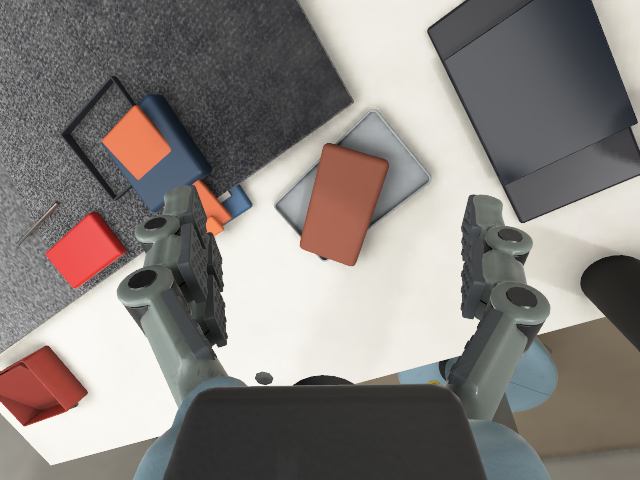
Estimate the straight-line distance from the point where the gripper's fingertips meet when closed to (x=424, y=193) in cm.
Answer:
30.5

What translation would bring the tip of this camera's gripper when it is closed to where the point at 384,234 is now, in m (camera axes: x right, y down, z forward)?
(0.088, 0.002, 0.305)

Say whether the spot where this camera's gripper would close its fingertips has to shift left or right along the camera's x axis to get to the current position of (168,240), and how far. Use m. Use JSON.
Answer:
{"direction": "left", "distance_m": 0.058}

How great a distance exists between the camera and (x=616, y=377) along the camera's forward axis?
1178mm

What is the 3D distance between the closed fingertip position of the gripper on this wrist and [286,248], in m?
0.365

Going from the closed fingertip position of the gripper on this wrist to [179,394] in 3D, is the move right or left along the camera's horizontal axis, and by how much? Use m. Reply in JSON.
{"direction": "left", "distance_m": 0.037}

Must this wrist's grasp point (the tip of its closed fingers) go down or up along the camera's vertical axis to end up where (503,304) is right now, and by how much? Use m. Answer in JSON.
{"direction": "down", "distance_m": 0.028}

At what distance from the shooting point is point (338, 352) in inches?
21.76

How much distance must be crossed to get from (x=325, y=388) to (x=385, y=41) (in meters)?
0.421

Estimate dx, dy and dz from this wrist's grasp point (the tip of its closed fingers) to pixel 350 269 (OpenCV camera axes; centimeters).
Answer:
(4.2, 5.7, 34.1)

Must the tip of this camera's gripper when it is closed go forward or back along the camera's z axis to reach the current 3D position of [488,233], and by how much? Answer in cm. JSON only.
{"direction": "back", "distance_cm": 3.3}

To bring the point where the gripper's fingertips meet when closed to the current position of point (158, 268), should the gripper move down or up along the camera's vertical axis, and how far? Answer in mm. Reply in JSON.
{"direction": "down", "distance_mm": 19}

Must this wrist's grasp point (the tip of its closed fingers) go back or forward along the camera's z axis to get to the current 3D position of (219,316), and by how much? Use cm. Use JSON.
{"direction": "back", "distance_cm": 2.6}

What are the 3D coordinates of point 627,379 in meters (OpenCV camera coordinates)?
(1.167, 0.529, 1.169)

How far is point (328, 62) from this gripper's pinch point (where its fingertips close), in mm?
304

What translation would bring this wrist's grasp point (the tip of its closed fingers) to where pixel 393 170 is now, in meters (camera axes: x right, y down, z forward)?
(0.092, -0.083, 0.266)

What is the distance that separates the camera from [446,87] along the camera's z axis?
1.196ft

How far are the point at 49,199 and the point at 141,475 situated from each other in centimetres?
73.0

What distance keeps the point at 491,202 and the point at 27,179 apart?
2.543 ft

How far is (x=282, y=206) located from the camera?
0.475m
